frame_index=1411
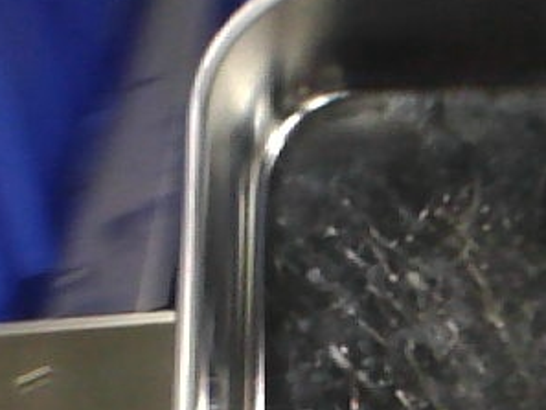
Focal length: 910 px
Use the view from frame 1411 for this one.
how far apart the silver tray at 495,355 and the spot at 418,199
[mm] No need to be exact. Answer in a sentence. The distance is about 35 mm.
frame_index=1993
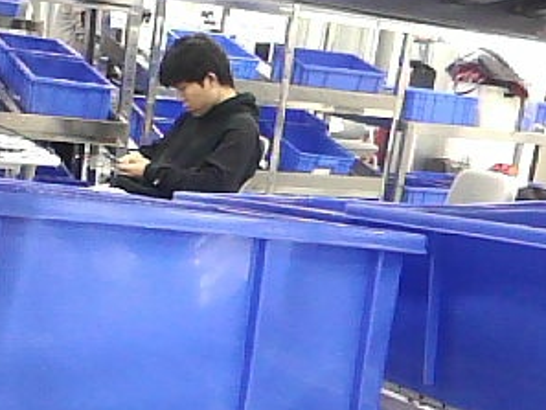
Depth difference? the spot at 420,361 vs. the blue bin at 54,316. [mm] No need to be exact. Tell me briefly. 294 mm behind.
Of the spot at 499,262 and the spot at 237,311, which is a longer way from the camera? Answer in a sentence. The spot at 499,262 is further away.
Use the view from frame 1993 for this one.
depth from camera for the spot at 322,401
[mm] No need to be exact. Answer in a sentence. Its depth is about 704 mm.
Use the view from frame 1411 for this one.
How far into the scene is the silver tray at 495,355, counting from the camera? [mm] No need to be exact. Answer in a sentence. The camera is 181 mm from the silver tray at 495,355.
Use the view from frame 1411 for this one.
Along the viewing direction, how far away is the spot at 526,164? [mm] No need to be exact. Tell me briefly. Somewhere near 201 mm.
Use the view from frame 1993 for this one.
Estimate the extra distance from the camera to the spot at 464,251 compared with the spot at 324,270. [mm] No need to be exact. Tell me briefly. About 137 mm.
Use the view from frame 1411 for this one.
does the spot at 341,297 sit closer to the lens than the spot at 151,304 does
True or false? true
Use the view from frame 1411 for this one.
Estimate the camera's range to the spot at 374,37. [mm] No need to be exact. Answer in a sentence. The depth is 203 mm.
